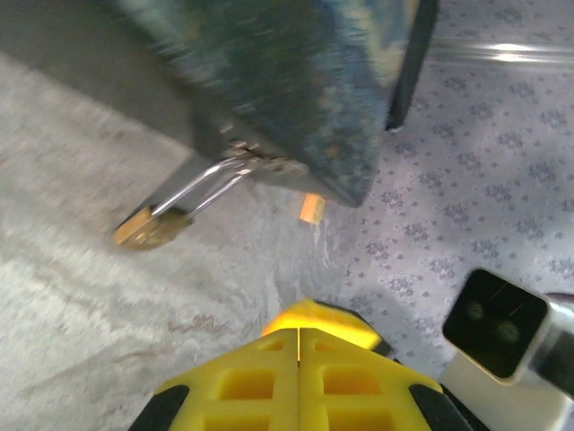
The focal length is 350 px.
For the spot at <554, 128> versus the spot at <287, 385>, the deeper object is the spot at <554, 128>.
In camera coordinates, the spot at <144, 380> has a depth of 214 millimetres.
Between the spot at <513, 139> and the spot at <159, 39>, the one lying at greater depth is the spot at <513, 139>.
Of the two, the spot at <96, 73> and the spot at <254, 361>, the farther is the spot at <96, 73>.
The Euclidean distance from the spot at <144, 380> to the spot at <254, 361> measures 179 millimetres.
